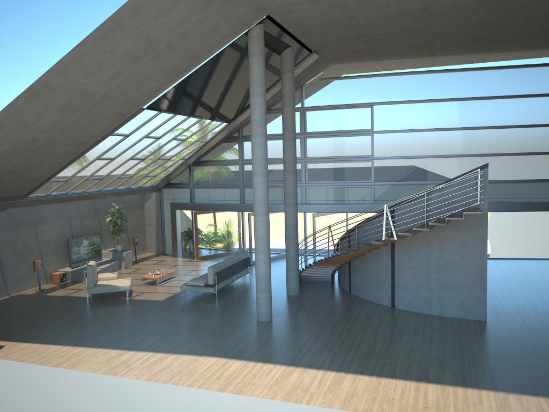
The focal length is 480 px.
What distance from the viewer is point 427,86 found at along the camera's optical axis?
16.0 metres

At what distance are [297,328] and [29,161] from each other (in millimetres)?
7620

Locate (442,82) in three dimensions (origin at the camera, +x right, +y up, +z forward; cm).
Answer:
(561, 412, 1587)

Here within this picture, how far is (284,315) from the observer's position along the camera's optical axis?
1183 centimetres

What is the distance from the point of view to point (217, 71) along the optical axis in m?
12.1

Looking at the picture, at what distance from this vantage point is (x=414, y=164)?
16.2 meters

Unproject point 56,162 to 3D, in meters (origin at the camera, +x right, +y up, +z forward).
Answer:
(-5.72, 1.14, 12.45)

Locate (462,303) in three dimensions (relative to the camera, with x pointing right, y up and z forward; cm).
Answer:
(441, -229, 1113)

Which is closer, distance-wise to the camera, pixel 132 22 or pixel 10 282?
pixel 132 22

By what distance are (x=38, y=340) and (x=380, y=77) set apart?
1286 centimetres

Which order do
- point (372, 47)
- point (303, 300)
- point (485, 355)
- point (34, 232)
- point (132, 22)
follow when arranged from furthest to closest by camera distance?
1. point (34, 232)
2. point (372, 47)
3. point (303, 300)
4. point (485, 355)
5. point (132, 22)

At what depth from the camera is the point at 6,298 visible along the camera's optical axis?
14184 millimetres

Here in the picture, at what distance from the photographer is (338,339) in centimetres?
1008

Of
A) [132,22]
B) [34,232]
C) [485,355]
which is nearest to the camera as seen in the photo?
[132,22]

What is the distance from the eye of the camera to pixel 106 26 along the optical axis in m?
8.15

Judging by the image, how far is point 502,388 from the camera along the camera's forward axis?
25.5 feet

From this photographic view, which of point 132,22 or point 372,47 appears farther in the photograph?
point 372,47

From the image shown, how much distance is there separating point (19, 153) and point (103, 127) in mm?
2026

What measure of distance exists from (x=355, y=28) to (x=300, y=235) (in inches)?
567

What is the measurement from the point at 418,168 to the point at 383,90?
2.94 metres

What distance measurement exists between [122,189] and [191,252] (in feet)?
15.2

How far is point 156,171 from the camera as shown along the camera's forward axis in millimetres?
17805

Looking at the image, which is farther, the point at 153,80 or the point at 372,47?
the point at 372,47
